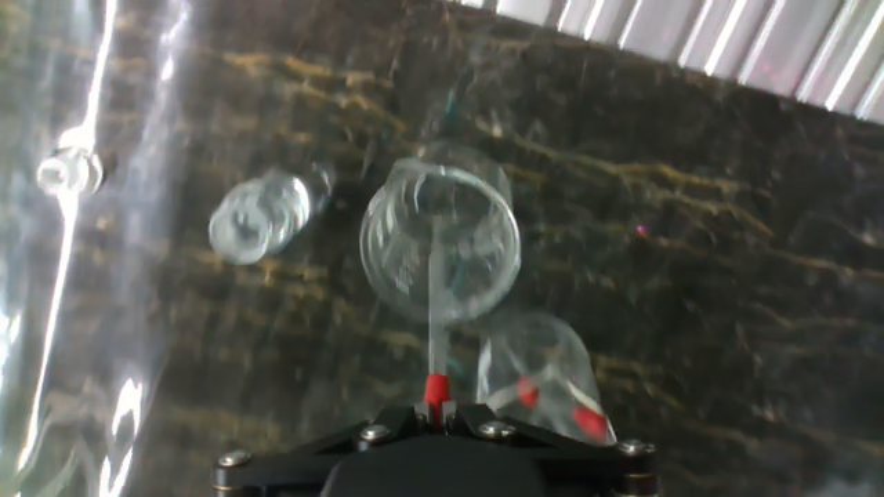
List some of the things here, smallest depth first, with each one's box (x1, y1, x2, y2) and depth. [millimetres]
1. clear glass beaker: [209, 164, 334, 265]; 366 mm
2. small clear glass bottle: [36, 146, 104, 196]; 426 mm
3. clear glass beaker: [477, 312, 616, 445]; 431 mm

